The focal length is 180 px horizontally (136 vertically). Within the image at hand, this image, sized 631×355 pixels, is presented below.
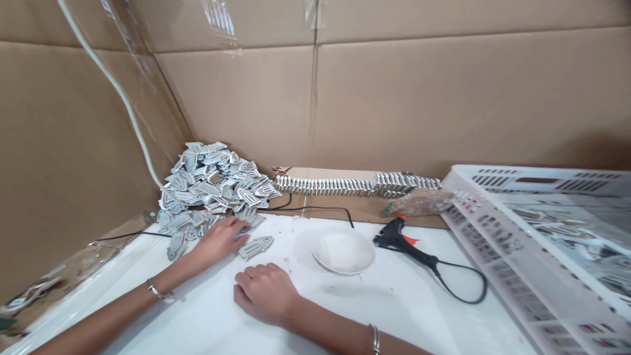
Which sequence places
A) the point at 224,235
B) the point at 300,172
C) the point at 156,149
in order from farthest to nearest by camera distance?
the point at 300,172, the point at 156,149, the point at 224,235

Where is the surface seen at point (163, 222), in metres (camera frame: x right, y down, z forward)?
(-0.377, 0.151, 0.393)

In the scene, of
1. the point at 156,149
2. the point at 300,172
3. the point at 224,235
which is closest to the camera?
the point at 224,235

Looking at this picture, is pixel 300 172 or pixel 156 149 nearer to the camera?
pixel 156 149

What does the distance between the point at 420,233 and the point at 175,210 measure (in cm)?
61.2

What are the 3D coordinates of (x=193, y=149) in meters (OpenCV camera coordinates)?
(-0.327, -0.100, 0.435)

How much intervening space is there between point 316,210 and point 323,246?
0.147 meters

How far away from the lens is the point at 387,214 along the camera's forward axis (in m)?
0.469

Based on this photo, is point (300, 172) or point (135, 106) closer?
point (135, 106)

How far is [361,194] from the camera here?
0.549 metres

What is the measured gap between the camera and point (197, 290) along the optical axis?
292 mm

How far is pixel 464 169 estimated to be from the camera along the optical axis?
1.572 feet

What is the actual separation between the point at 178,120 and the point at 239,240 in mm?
440

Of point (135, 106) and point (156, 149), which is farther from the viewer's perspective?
point (156, 149)

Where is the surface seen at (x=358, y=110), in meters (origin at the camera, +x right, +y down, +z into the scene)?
(0.093, -0.202, 0.421)

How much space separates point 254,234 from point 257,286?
154 mm

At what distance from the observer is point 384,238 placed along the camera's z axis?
410 millimetres

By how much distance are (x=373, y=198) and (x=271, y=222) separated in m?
0.306

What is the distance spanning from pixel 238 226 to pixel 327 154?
0.334 metres

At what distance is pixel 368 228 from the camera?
44.5 centimetres

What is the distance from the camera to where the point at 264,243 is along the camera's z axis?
14.53 inches

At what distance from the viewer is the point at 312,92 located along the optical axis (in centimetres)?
38.9

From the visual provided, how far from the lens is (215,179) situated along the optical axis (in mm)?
454
